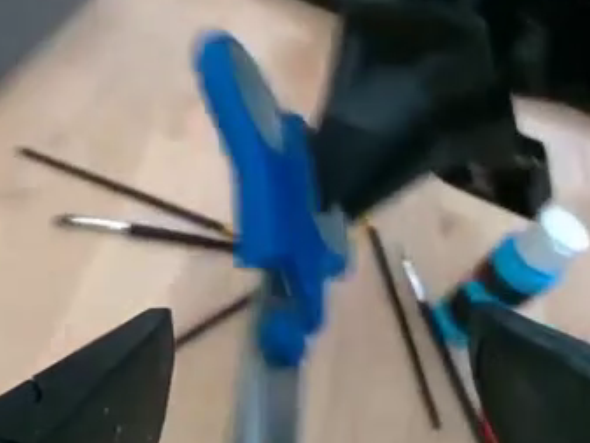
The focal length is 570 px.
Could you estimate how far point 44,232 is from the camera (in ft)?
0.970

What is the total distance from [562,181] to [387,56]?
0.341m

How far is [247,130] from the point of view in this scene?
14.4 centimetres

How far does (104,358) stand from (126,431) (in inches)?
0.43

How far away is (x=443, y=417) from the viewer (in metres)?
0.307

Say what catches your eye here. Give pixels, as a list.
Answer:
- blades (261, 428)

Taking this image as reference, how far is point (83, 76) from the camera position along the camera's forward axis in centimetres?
37.4

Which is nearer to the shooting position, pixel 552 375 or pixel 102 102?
pixel 552 375

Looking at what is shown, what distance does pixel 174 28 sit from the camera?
436mm

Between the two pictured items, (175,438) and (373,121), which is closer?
(373,121)

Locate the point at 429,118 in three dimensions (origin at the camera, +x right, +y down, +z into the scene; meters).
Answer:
(0.045, -0.035, 0.195)

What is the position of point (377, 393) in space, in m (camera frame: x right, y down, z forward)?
(0.043, 0.091, 0.302)

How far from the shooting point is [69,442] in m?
0.062

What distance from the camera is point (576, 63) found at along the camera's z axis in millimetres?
197

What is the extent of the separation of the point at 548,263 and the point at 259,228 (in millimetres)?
197

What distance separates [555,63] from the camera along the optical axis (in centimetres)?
19.9

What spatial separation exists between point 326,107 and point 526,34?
70 mm

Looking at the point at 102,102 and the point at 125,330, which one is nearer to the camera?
the point at 125,330
